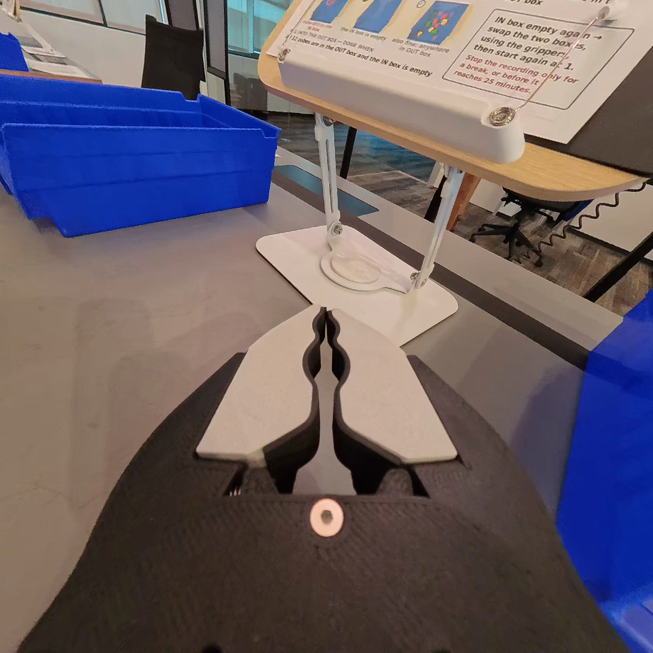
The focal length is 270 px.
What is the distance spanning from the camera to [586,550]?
0.134 m

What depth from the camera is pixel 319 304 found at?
28.2 cm

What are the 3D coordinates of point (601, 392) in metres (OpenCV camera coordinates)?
(0.223, 0.054, 0.222)

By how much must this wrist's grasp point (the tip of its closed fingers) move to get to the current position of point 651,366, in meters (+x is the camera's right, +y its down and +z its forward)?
(0.211, 0.034, 0.034)

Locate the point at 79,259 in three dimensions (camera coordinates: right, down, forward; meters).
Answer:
(-0.243, -0.066, 0.269)

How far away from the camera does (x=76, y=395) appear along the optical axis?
6.97 inches

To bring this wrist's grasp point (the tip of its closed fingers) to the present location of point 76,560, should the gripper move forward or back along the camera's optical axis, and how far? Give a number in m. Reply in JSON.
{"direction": "back", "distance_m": 0.020}

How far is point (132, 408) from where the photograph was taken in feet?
0.581

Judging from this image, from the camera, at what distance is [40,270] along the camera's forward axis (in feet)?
0.816

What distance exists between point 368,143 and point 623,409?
19.345 feet

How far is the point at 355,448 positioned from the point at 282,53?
0.306 meters

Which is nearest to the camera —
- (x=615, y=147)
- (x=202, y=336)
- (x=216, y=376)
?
(x=216, y=376)

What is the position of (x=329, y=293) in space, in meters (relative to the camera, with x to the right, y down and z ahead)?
(0.003, -0.036, 0.298)

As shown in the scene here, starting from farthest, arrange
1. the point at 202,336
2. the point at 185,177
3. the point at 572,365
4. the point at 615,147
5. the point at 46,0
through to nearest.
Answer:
the point at 46,0 → the point at 185,177 → the point at 572,365 → the point at 202,336 → the point at 615,147

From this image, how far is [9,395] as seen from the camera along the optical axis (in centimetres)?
16.9

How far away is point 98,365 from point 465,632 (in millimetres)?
239

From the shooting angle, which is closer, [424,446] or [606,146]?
[424,446]

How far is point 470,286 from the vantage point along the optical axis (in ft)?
1.212

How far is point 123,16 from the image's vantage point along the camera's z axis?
11.252 ft

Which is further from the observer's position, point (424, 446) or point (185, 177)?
point (185, 177)

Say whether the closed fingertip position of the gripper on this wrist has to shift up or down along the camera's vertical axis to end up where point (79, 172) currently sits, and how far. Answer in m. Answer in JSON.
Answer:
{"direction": "up", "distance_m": 0.140}

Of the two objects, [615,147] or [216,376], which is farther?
[615,147]

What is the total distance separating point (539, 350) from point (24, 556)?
0.413 metres

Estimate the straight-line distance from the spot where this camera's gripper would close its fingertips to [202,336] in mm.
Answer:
135

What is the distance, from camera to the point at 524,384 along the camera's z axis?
0.844ft

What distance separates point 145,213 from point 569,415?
487mm

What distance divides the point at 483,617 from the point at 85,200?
39.9cm
